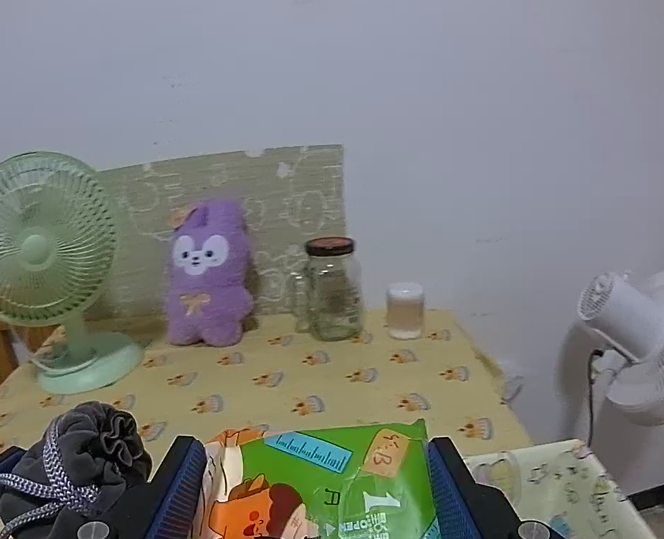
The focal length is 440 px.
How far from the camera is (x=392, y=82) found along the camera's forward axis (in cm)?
65.2

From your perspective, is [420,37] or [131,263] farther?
[131,263]

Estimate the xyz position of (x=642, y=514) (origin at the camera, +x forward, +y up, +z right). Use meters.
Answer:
(0.954, -0.708, 0.990)

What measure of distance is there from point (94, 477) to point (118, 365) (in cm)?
50.9

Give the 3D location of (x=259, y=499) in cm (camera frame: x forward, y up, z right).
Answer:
(10.0, -5.8, -1.8)

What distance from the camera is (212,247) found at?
63.2 centimetres

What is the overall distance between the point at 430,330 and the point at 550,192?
33.7cm

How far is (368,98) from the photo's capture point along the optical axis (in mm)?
658

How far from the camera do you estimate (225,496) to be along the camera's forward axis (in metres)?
0.10

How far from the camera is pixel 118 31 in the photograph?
601 mm

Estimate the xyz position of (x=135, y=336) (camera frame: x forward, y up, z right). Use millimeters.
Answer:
(670, -104, -325)

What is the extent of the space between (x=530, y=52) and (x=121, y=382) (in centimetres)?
82.4

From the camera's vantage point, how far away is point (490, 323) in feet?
2.50

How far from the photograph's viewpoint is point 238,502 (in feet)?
0.33

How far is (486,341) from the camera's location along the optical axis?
0.77 meters

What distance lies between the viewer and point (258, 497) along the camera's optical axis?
0.10 metres

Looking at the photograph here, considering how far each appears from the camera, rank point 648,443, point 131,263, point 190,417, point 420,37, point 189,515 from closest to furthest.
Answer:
point 189,515
point 190,417
point 420,37
point 131,263
point 648,443

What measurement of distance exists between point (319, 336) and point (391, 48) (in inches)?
18.38

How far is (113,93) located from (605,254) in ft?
3.03

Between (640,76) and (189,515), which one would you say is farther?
(640,76)

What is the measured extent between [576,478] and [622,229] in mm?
670

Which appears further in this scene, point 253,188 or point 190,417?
point 253,188

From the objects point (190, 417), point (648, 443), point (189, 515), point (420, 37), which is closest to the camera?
point (189, 515)
